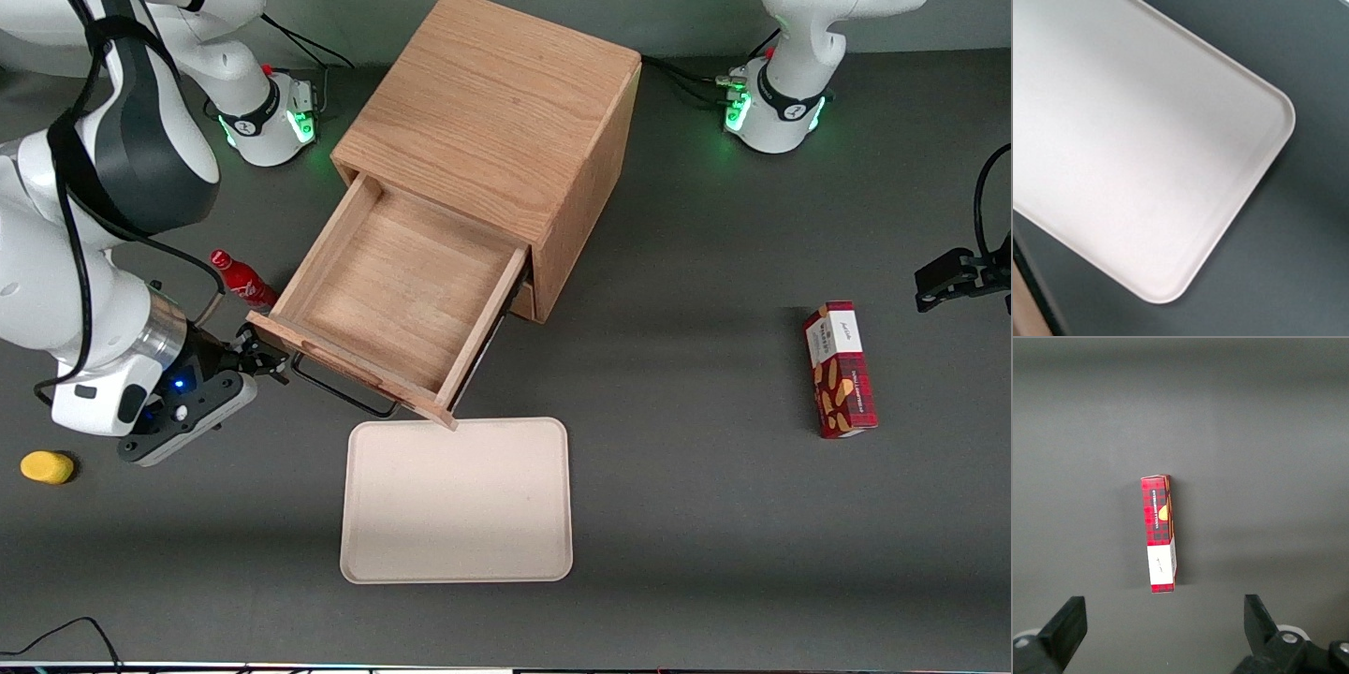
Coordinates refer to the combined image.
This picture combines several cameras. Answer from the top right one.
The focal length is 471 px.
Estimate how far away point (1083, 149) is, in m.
0.528
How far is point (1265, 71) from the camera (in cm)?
51.6
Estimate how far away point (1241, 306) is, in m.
0.523
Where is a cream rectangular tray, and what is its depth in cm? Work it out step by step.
Location: (1106, 126)
Edges: (1028, 218), (1163, 16)
Size in the image = √((1163 − 1028)² + (218 − 16)²) = 243 px
Real size ≈ 27.3 cm
Distance = focal length × real size ÷ size in the image = 471 × 27.3 ÷ 243 = 52.9 cm
